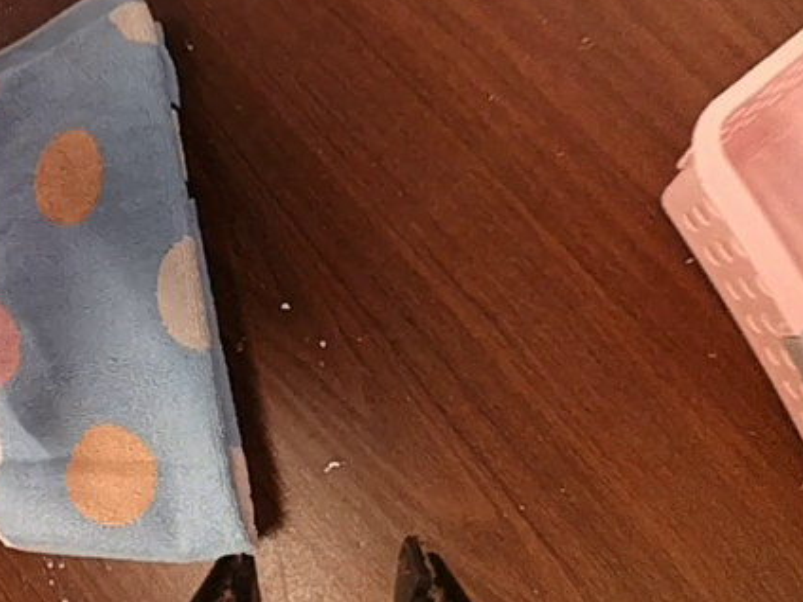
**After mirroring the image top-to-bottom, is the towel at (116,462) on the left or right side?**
Left.

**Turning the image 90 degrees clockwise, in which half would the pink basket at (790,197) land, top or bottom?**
Bottom.

